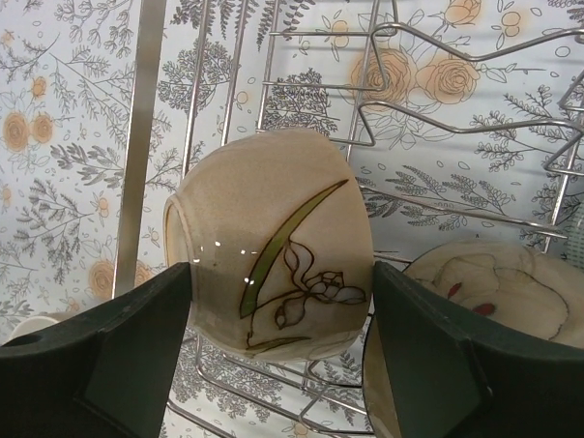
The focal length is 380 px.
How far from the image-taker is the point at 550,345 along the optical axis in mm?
71

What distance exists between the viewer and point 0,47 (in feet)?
1.22

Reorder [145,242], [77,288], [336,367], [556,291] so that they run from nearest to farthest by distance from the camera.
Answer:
[556,291] < [336,367] < [145,242] < [77,288]

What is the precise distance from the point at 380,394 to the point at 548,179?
154mm

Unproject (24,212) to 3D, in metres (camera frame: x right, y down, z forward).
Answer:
(-0.272, -0.007, 0.378)

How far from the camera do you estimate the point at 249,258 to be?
0.13 m

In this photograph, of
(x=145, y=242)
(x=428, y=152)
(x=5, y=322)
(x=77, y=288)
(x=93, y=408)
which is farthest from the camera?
(x=5, y=322)

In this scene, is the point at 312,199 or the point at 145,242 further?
the point at 145,242

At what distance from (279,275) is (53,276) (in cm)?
33.2

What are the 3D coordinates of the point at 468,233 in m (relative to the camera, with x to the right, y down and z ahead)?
(0.105, 0.009, 0.226)

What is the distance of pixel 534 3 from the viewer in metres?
0.20

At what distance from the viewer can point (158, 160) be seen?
1.012ft

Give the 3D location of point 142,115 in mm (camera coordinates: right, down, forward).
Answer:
(-72, -50, 182)

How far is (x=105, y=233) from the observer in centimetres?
33.7

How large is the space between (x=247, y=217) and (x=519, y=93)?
175 mm

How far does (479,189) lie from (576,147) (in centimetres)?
5.1

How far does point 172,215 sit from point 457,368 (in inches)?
4.44

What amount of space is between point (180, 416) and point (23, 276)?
0.735 feet

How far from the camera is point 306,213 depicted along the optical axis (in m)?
0.14

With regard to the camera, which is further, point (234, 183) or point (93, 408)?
point (234, 183)

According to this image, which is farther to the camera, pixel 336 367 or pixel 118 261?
pixel 336 367

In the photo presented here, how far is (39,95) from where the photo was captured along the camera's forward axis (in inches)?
14.05

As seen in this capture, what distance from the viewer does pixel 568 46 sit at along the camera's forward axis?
20.1 cm
